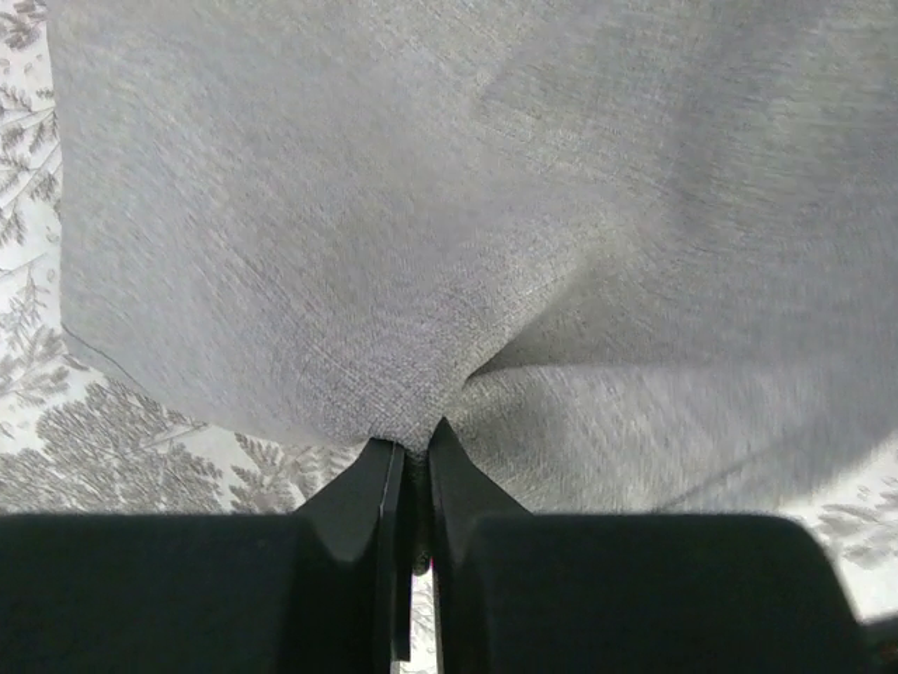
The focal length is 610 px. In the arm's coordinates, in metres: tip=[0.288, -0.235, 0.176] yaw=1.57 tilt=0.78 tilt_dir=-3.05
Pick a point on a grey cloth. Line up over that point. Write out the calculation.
Grey cloth: at (773, 263)
Spot straight below the gripper: (452, 352)
Error right in the image: about 0.143 m
Error up in the image: about 0.043 m
Image right, in the arm's axes = (cos(yaw), sin(yaw)) = (cos(1.57), sin(1.57)) = (0.001, 1.000)
Image up, in the arm's axes = (-sin(yaw), cos(yaw)) = (-1.000, 0.001)
Move = error right * image right + error up * image up = 0.143 * (0.001, 1.000) + 0.043 * (-1.000, 0.001) = (-0.043, 0.143) m
New position = tip + move = (0.288, -0.235) + (-0.043, 0.143) = (0.245, -0.092) m
Distance to move = sqrt((-0.043)^2 + 0.143^2) = 0.149 m
Lined up before the move (within 0.02 m)? 0.149 >= 0.02, so no
